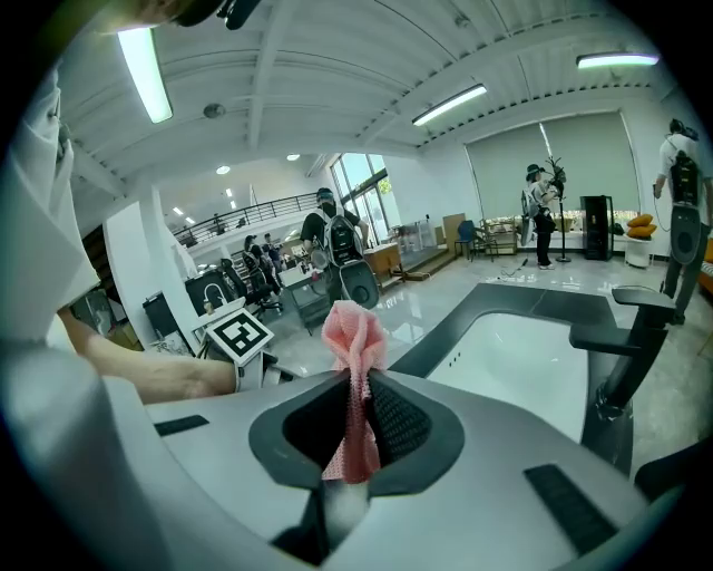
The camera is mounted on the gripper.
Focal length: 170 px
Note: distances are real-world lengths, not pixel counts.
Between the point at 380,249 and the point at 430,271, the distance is 108 cm.
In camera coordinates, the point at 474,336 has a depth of 37 cm.
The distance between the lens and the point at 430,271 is 301 cm.
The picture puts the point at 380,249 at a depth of 273 cm.
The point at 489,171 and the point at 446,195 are 118 cm apart.
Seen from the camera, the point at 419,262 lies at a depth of 341 cm.
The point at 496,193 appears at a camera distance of 274 cm.
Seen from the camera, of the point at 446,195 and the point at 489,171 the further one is the point at 446,195.
